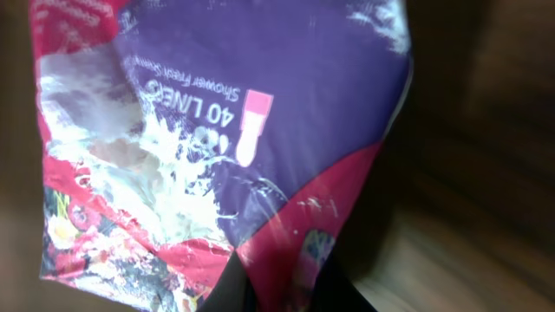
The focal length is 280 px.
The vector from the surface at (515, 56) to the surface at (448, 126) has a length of 2.7 centimeters.
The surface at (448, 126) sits 9.4 centimeters from the camera.
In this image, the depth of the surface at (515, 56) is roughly 8.4 centimeters.
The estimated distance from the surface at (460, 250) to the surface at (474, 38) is 7.1 centimeters.
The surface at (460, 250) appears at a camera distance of 9.8 centimeters.
